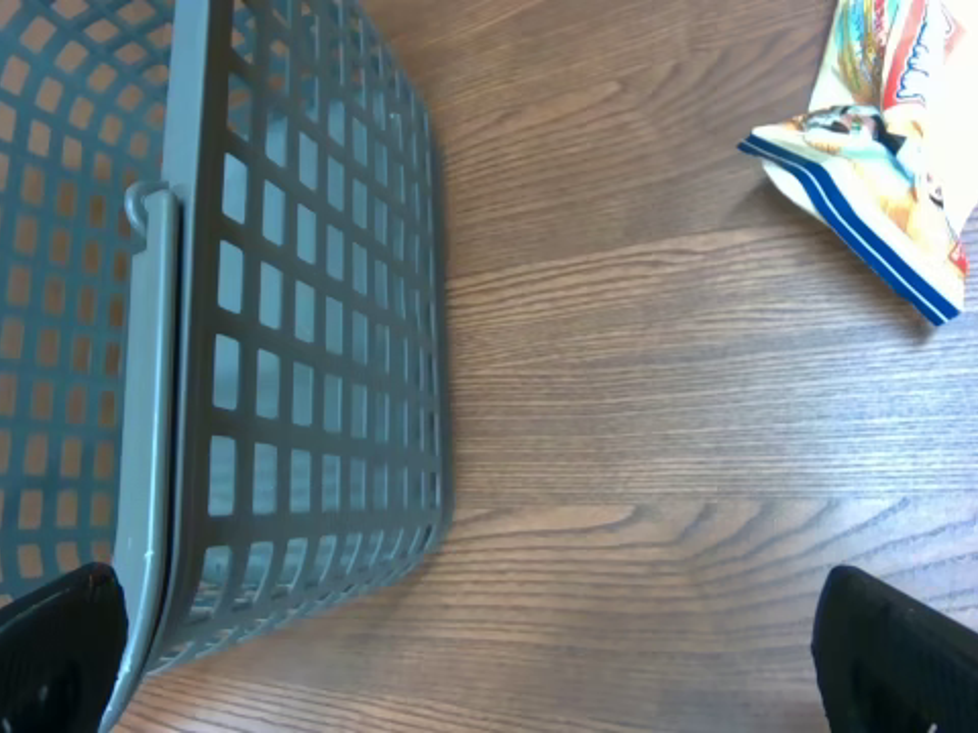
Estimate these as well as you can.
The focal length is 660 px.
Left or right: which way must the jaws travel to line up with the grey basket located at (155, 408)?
left
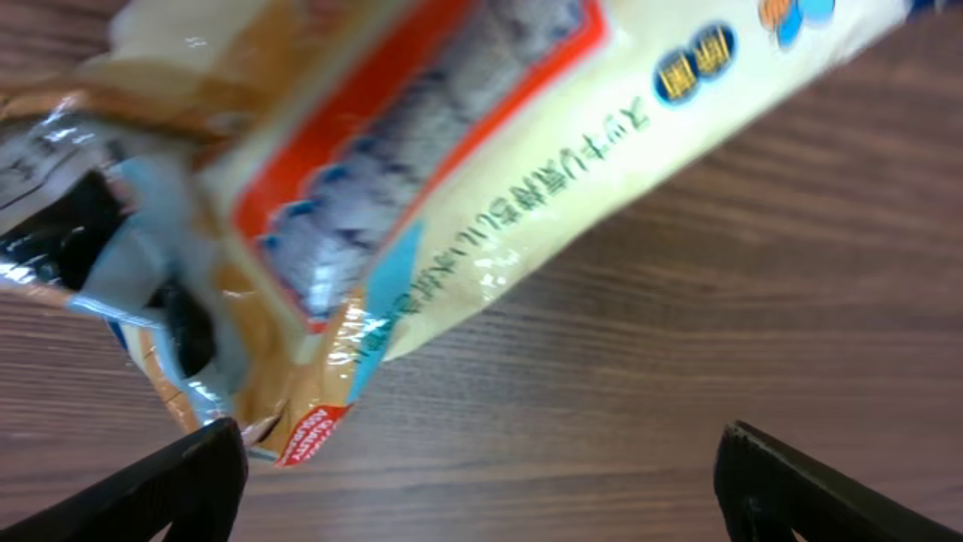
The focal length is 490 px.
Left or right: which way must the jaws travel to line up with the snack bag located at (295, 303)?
left
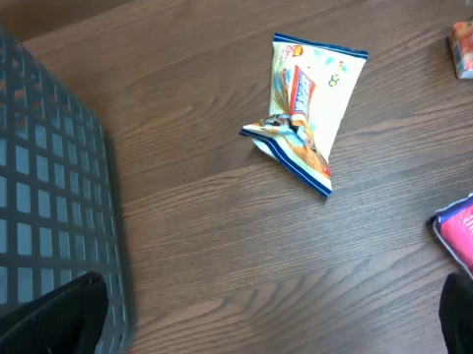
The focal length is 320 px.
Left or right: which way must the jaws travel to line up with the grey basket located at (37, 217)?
left
